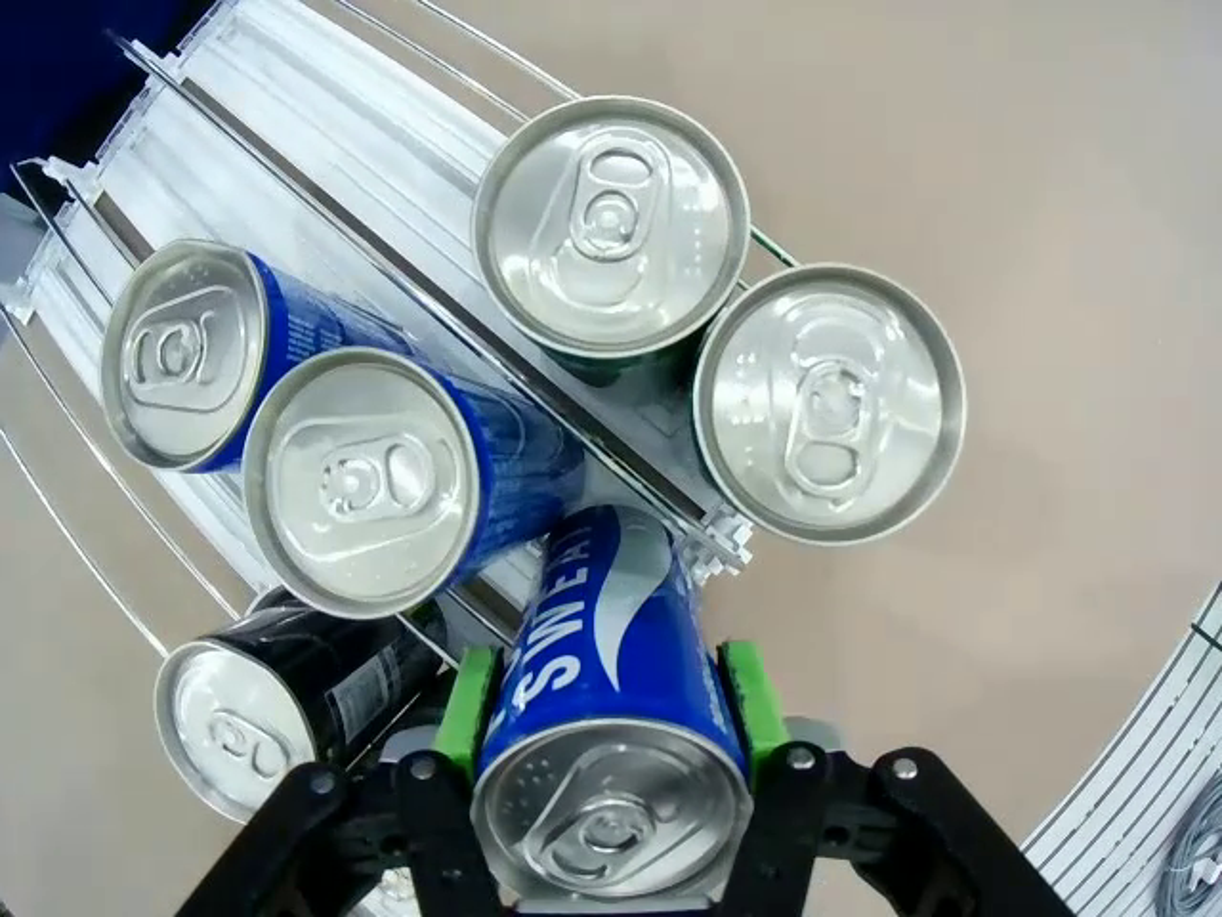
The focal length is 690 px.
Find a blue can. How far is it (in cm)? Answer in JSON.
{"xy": [608, 765], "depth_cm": 10.0}
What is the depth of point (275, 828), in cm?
8.4
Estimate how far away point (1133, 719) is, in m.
0.387
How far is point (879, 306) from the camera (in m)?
0.122
